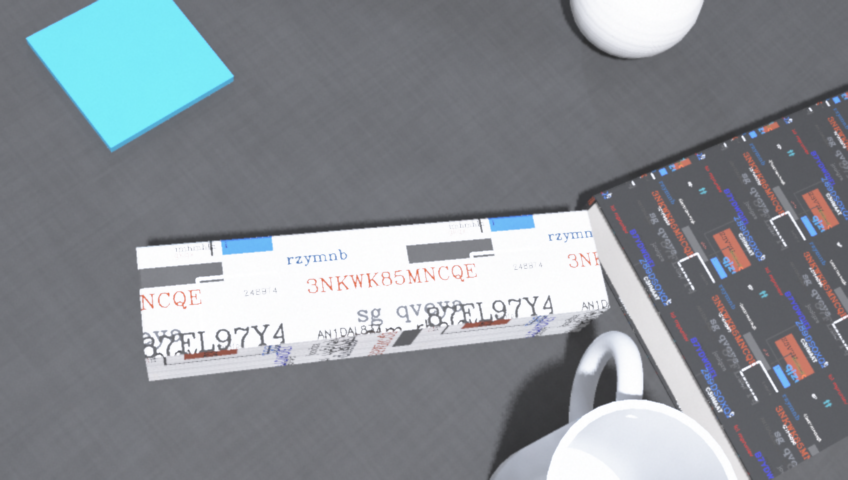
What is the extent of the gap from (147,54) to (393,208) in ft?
0.445

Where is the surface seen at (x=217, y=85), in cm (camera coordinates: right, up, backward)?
(-9.7, 7.3, -47.5)

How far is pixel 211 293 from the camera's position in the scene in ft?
1.321

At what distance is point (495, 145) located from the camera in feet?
1.642

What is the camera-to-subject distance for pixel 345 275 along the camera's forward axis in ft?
1.369

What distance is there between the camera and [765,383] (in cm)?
45.2

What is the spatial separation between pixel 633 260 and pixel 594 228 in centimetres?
3.0

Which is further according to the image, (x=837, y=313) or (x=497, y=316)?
(x=837, y=313)

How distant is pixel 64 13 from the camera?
0.476m

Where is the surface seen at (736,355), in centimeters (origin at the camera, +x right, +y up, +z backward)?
(14.0, -5.2, -45.4)

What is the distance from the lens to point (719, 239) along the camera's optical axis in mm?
473

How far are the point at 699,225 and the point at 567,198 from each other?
2.55 inches

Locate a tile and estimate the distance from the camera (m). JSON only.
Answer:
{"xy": [129, 65], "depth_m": 0.469}

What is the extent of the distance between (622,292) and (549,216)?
6.2 centimetres

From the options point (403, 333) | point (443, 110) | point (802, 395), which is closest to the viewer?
point (403, 333)

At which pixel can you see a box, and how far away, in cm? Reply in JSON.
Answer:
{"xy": [365, 292], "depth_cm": 41.6}

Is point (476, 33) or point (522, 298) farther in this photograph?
point (476, 33)

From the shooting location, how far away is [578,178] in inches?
19.83

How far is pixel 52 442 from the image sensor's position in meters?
0.409
